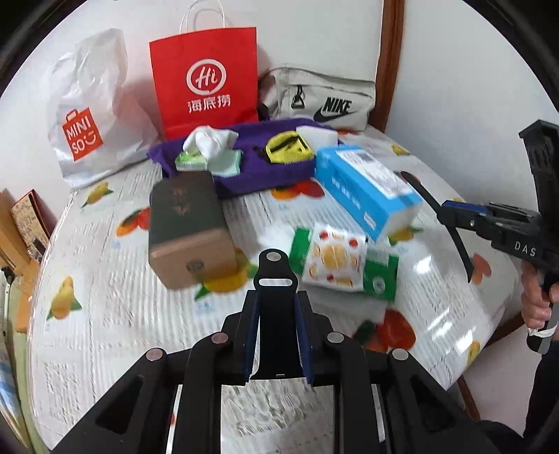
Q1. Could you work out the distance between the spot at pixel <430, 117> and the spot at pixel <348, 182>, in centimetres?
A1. Approx. 55.8 centimetres

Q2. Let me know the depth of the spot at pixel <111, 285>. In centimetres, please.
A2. Approx. 19.9 centimetres

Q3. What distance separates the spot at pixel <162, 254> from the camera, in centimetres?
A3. Approx. 16.5 centimetres

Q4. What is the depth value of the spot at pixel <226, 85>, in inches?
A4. Approx. 14.3 inches

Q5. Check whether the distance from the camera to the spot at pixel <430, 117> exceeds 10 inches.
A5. Yes

